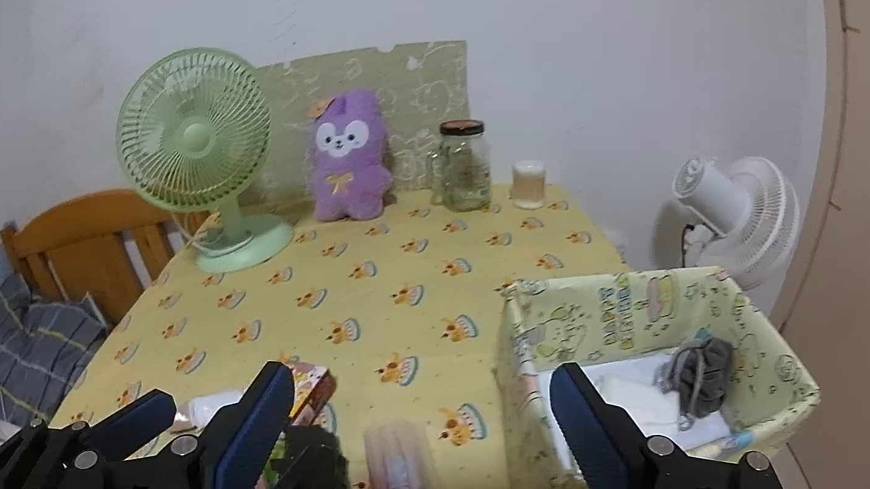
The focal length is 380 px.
So the gripper opens to 3.4 inches. Is the purple plush narrow enough for it?
[1] No
[2] Yes
Answer: 1
compared to the purple plush, is the printed fabric basket near (x=608, y=300) farther from or closer to the camera?
[1] farther
[2] closer
Answer: 2
To get to the printed fabric basket near (x=608, y=300), must the purple plush move right or left in the picture?
[1] right
[2] left
Answer: 1
In this photo, would you say the printed fabric basket near (x=608, y=300) is down or up from the purple plush?
[1] down
[2] up
Answer: 1
